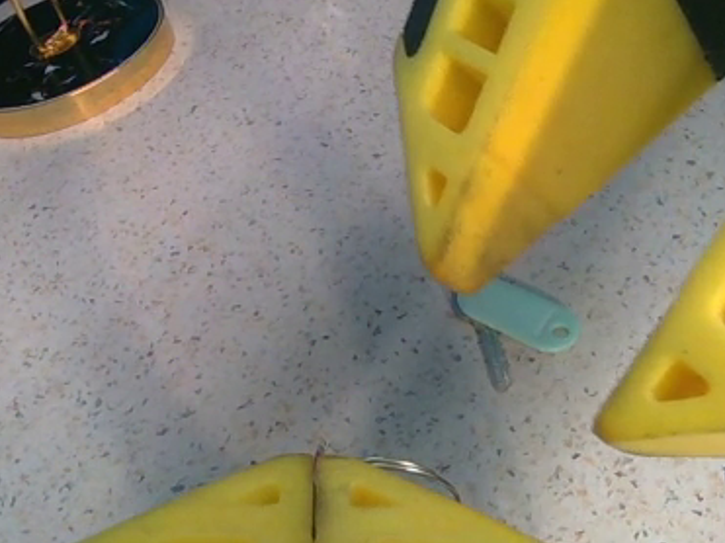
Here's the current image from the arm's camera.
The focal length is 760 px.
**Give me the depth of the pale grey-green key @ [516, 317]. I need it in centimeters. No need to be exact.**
Roughly 30 cm

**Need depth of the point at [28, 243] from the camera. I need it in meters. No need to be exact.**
Roughly 0.39 m

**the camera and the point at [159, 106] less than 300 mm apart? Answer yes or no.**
No

